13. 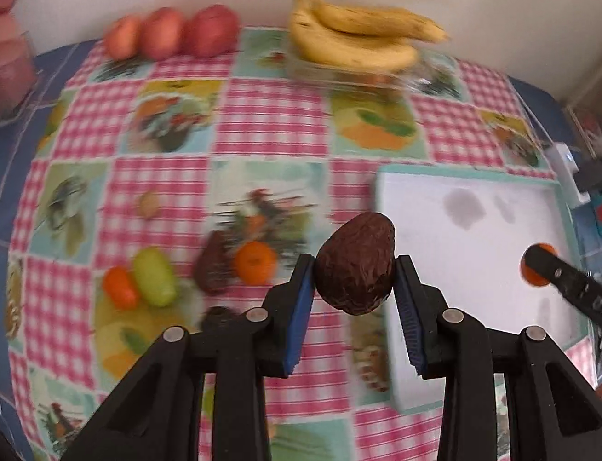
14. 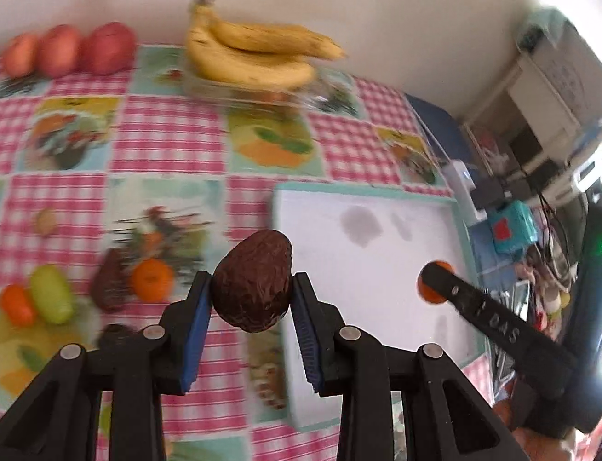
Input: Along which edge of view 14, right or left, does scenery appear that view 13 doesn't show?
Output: right
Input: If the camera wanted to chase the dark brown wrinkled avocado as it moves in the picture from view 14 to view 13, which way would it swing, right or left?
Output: right
